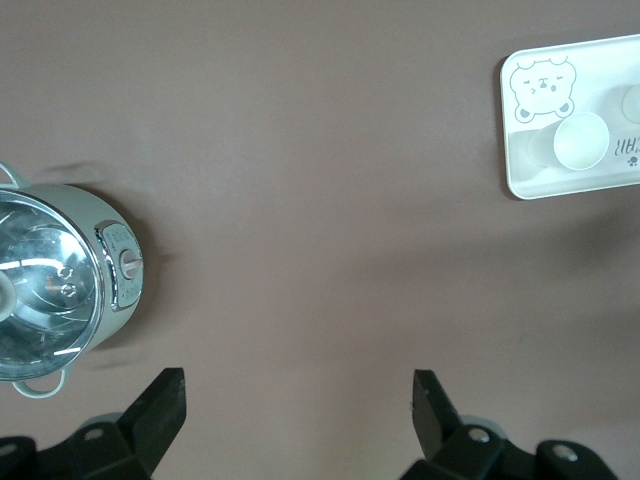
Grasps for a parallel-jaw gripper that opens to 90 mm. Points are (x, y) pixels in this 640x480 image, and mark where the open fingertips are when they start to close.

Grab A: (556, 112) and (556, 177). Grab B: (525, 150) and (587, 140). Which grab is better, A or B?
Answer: A

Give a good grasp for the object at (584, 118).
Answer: [[565, 111], [569, 176]]

